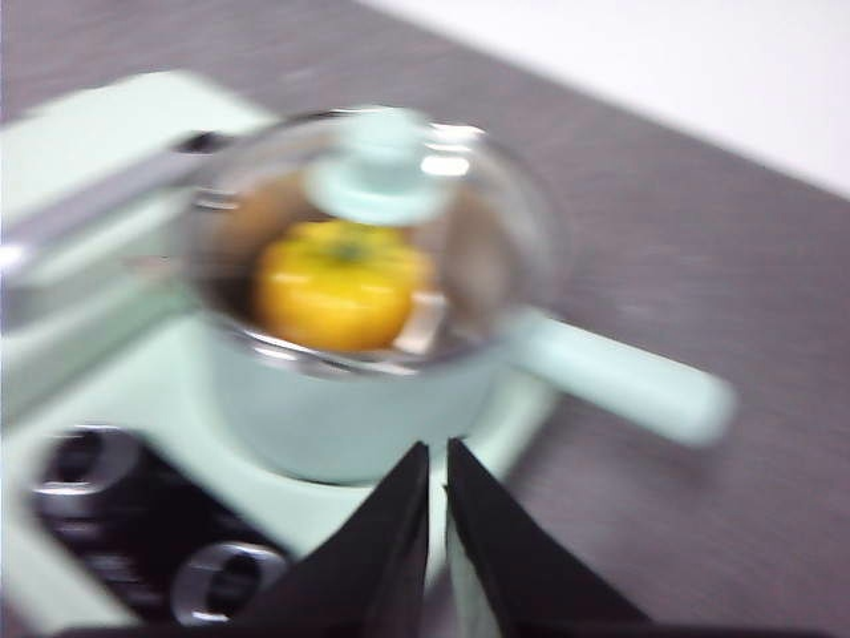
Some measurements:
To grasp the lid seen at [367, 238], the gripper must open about 9.9 centimeters.
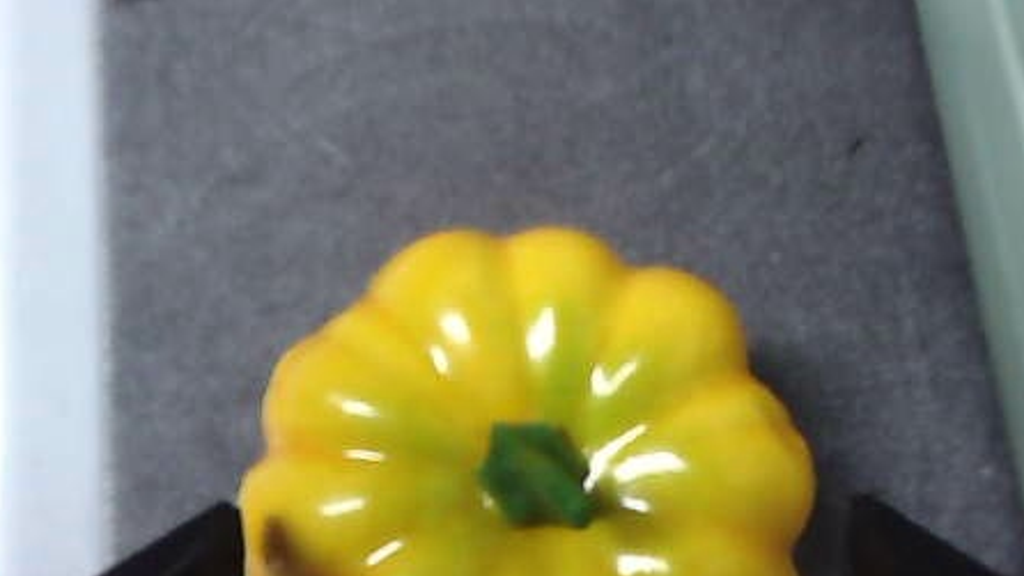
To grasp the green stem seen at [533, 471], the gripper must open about 1.3 centimeters.
